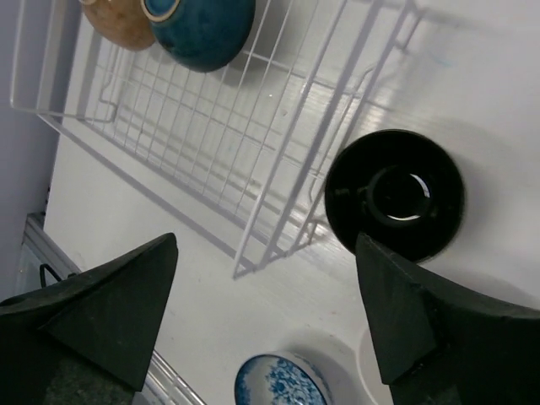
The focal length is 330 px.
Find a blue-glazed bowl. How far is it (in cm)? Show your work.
Position in the image: (203, 33)
Opposite edges: (154, 36), (247, 36)
Span in the image = 247 - 154 = 93 px
Physical span ≈ 9.3 cm
Distance = focal length * physical span / span in the image = 330 * 9.3 / 93 = 33.0 cm
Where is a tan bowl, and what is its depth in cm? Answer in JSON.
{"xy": [121, 20], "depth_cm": 37.4}
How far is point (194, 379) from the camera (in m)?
0.491
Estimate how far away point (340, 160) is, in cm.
29.1
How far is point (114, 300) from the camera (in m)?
0.093
